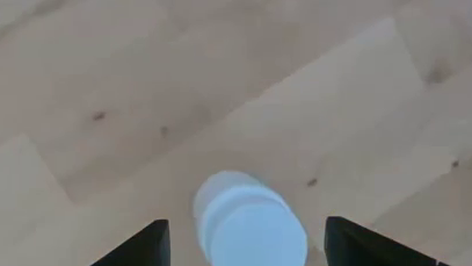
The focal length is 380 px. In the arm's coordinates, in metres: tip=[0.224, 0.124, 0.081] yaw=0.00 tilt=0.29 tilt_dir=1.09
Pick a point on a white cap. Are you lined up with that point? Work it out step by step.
White cap: pixel (249, 228)
Where the gripper would land: (226, 207)
Offset right in the image ≈ 0.007 m
Offset up in the image ≈ -0.007 m
Image right, in the arm's axes = (cos(yaw), sin(yaw)) = (cos(0.00), sin(0.00)) = (1.000, 0.000)
Image up, in the arm's axes = (-sin(yaw), cos(yaw)) = (0.000, 1.000)
Move = offset right × image right + offset up × image up = 0.007 × (1.000, 0.000) + (-0.007) × (0.000, 1.000) = (0.007, -0.007) m
Goal = tip + move = (0.224, 0.124) + (0.007, -0.007) = (0.231, 0.117) m
Distance to move = √(0.007² + (-0.007)²) = 0.010 m
Lined up (within 0.02 m)? 0.010 < 0.02, so yes
